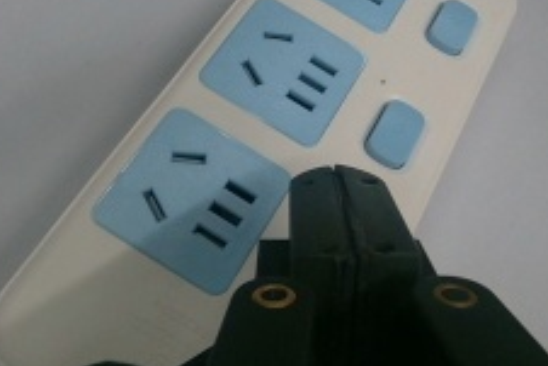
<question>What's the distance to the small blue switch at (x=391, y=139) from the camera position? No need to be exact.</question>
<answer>14 centimeters</answer>
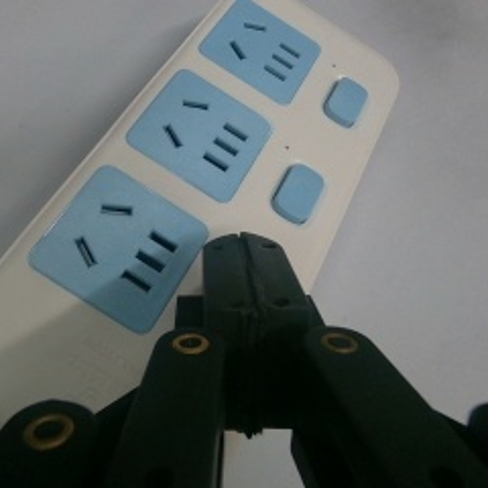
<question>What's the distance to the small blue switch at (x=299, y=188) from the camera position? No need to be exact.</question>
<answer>13 centimeters</answer>
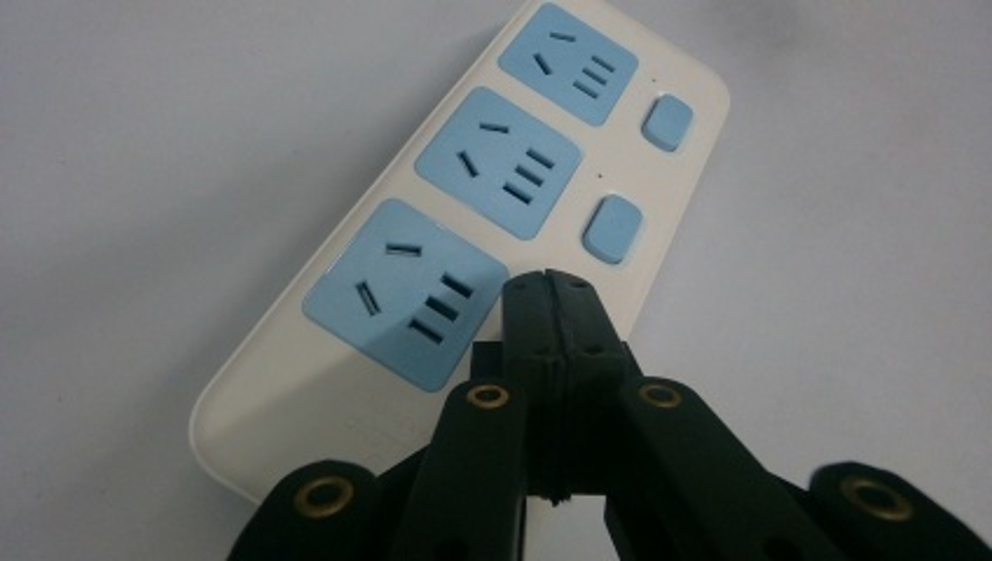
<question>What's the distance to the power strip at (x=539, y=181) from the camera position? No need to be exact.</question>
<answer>13 centimeters</answer>
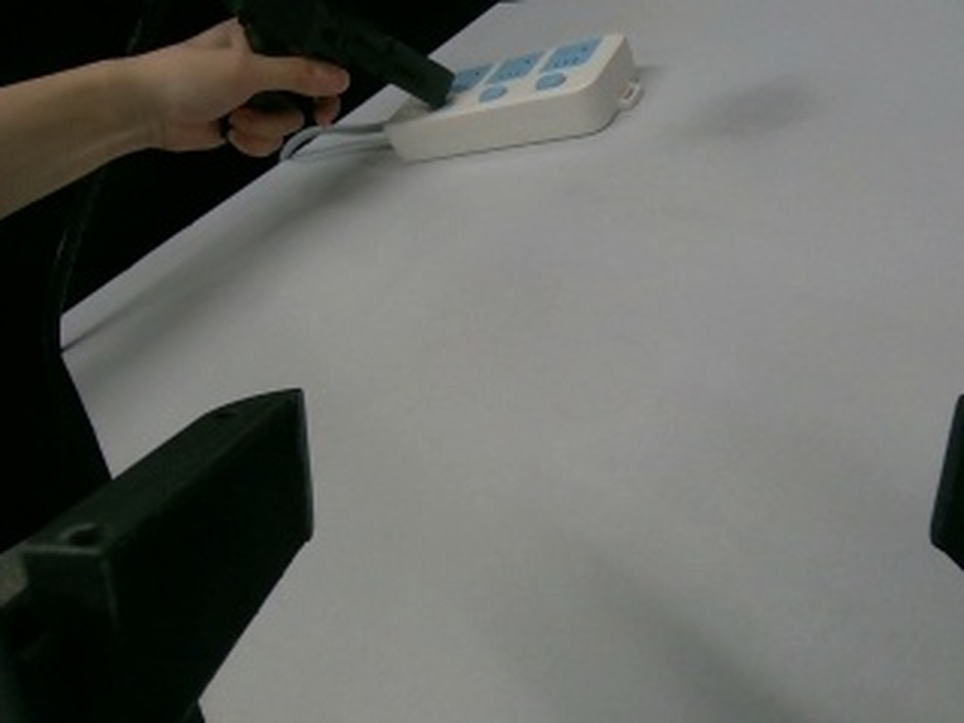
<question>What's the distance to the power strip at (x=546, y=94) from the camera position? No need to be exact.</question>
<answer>36 centimeters</answer>
